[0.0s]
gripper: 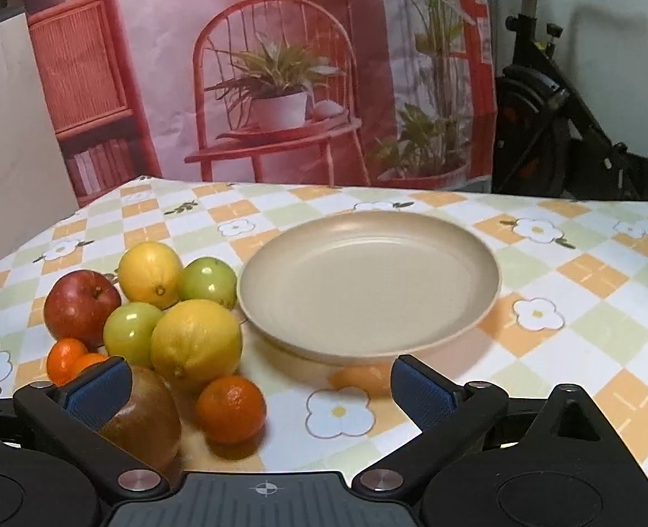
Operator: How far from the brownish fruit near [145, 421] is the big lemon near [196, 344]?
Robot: 5.6 cm.
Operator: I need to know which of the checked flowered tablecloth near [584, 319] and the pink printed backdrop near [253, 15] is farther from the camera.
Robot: The pink printed backdrop.
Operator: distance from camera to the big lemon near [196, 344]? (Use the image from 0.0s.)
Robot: 21.2 cm.
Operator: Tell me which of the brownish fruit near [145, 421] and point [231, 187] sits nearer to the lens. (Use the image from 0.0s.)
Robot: The brownish fruit near [145, 421].
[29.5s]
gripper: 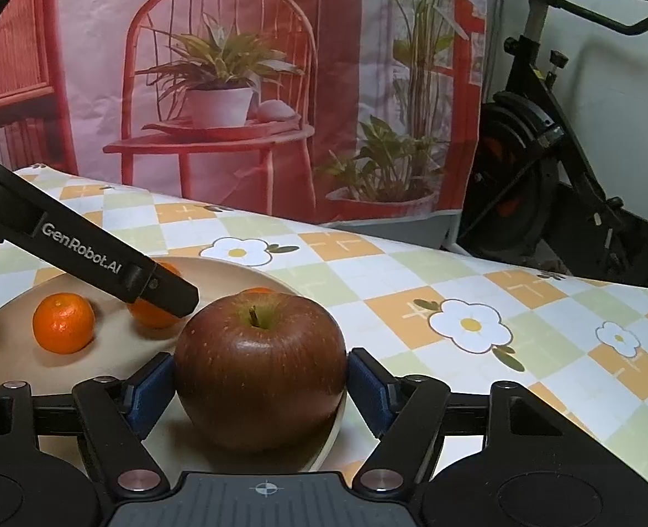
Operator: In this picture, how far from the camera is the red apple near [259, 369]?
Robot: 11.7 cm.
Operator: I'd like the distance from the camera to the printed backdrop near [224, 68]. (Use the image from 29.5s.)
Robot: 76.7 cm.
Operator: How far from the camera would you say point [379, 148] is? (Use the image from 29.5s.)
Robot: 100.4 cm.
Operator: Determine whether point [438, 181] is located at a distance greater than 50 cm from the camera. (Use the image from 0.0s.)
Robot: Yep.
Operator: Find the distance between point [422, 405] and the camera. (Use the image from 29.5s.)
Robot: 8.7 cm.
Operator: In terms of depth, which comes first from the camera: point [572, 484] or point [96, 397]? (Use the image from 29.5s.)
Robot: Point [572, 484].
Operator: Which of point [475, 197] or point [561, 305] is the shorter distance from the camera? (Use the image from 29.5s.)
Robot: Point [561, 305].
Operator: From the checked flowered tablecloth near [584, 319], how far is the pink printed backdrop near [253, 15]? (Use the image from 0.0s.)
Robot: 89.2 cm.
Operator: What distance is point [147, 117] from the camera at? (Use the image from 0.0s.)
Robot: 81.9 cm.
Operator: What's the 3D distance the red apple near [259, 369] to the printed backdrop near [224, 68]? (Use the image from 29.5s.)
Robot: 80.0 cm.
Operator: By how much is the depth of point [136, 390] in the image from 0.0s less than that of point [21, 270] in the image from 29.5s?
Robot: 9.4 cm.
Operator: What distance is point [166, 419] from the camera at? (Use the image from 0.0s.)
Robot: 17.5 cm.
